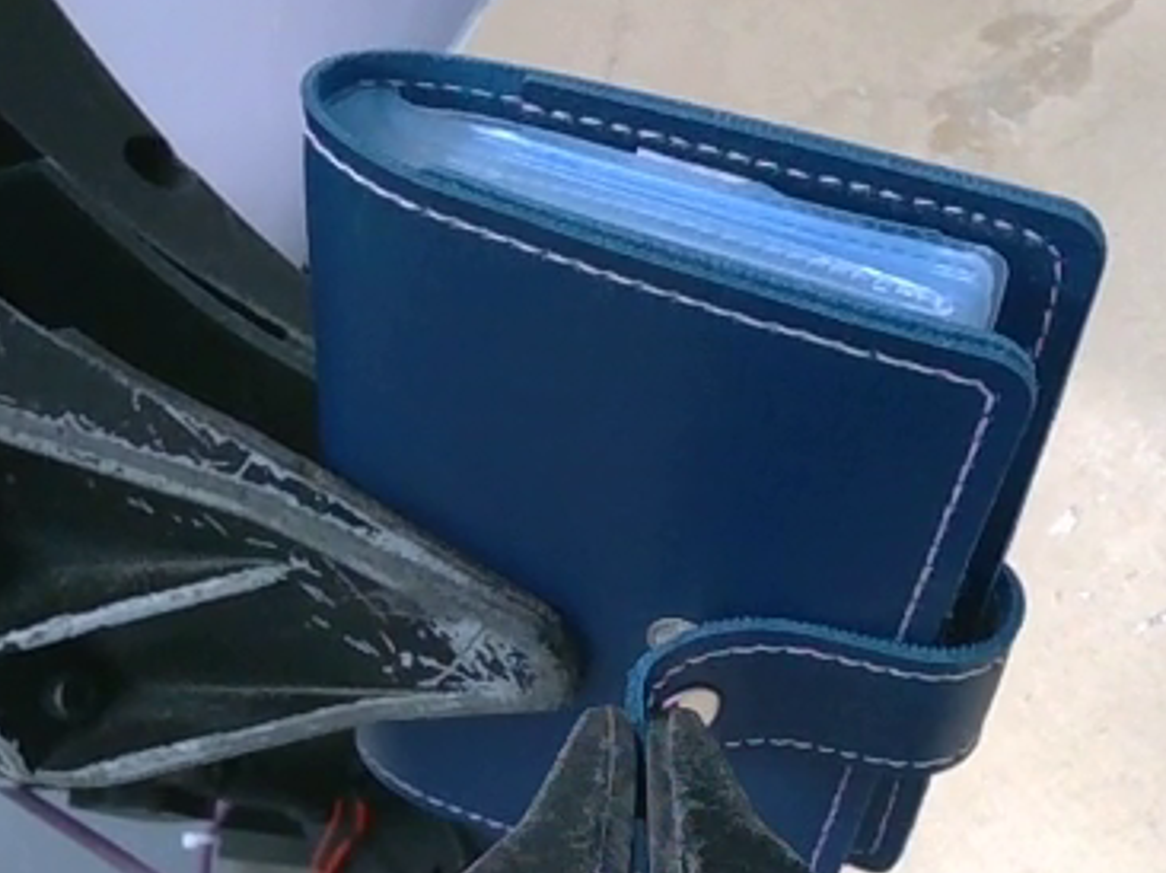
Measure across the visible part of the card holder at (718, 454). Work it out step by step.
Actual size ≈ 7.4 cm
Opposite edges: (323, 412), (1002, 559)
Size in pixels = √((1002 - 323)² + (559 - 412)²) = 695 px
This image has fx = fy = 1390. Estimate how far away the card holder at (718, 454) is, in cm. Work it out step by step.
Distance from the camera = focal length × actual size / size in pixels = 1390 × 7.4 / 695 = 14.8 cm
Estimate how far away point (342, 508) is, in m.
0.156
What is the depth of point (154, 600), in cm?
16.6
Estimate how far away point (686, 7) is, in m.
0.558
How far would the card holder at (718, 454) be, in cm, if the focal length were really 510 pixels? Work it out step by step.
Distance from the camera = focal length × actual size / size in pixels = 510 × 7.4 / 695 = 5.4 cm
